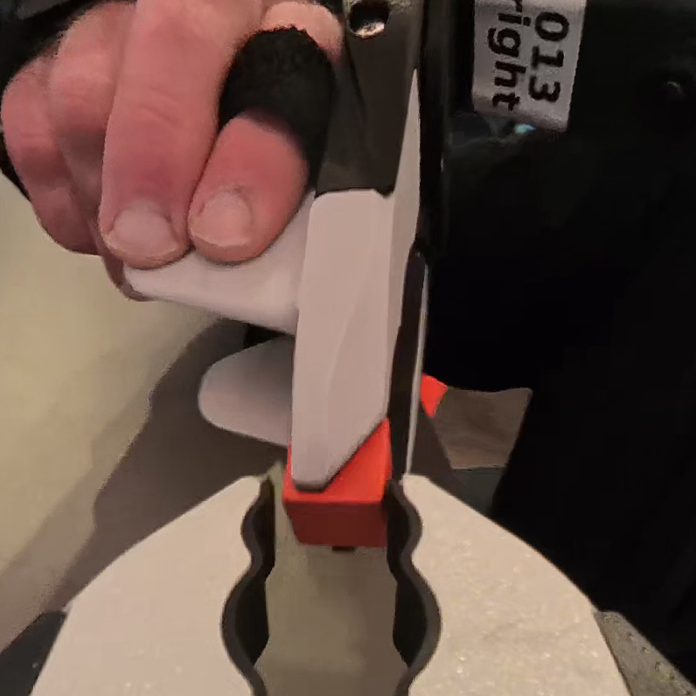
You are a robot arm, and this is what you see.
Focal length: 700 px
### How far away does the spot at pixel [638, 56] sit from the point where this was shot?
~8.3 in

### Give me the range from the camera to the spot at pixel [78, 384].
~14.7 in

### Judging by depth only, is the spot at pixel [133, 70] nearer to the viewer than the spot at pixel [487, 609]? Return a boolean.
False

